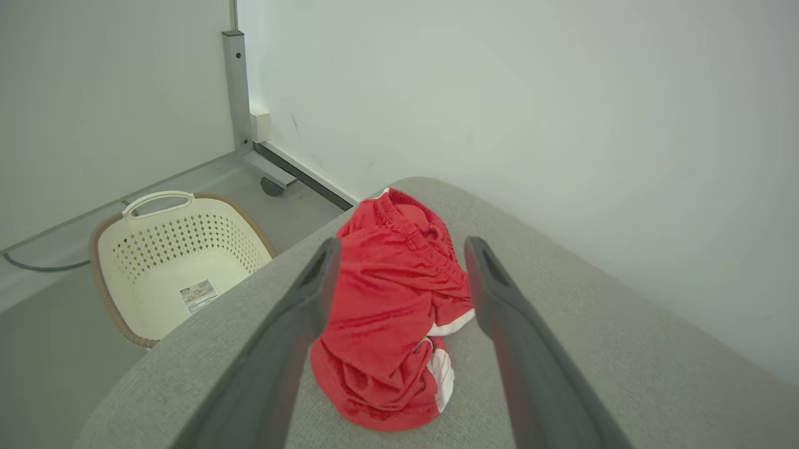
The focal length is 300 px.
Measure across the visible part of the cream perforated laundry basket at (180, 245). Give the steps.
Actual span ≈ 27.3 cm
Endpoints: (104, 301), (236, 205)
Apparent span = √((236 - 104)² + (301 - 205)²) = 163 px
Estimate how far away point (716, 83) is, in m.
0.37
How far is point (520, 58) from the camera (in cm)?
47.3
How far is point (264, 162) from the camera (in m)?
0.86
